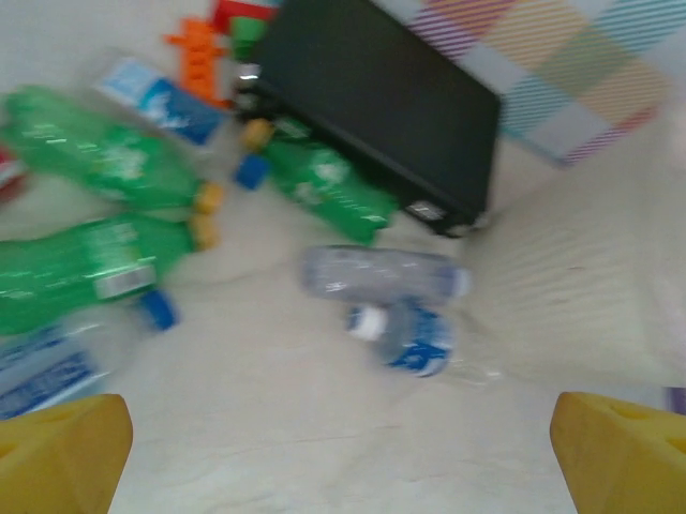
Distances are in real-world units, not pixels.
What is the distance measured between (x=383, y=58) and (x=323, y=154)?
15.4 cm

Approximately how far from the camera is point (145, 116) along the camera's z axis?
0.333m

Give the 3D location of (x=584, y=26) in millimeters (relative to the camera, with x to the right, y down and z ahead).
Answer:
(293, -275, 493)

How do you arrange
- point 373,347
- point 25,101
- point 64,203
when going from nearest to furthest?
point 25,101, point 64,203, point 373,347

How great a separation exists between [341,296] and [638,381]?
10.78 inches

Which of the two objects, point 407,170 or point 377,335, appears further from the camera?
point 407,170

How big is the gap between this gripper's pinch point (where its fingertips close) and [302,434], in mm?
298

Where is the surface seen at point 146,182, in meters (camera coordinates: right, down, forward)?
(-0.144, -0.057, 0.316)

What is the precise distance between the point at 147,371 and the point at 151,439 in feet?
0.166

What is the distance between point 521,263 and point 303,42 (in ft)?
1.004

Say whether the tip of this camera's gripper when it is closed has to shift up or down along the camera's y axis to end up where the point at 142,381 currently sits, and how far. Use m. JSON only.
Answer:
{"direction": "down", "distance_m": 0.060}

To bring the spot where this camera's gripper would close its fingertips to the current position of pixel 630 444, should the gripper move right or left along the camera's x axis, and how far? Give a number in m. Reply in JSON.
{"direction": "right", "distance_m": 0.049}

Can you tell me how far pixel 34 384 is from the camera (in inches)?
9.69

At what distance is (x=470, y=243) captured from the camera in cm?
50.1

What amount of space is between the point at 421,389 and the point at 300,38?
374 millimetres

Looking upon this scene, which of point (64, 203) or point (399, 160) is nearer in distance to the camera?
point (64, 203)

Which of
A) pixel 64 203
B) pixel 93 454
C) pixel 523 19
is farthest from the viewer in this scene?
pixel 523 19

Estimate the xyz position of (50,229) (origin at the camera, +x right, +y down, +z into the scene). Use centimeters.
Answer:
(-22.1, -2.2, 32.2)

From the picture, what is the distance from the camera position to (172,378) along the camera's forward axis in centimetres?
33.2

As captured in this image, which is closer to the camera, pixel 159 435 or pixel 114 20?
pixel 159 435

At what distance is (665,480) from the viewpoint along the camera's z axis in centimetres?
6.4

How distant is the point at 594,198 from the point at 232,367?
0.338 m

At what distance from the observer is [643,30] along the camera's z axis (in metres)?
0.488

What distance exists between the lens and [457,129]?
47.7 cm

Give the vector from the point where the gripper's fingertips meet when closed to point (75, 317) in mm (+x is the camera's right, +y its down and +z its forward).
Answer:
(-171, 3, 178)

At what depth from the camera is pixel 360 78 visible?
1.417ft

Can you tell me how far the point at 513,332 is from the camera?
0.436 m
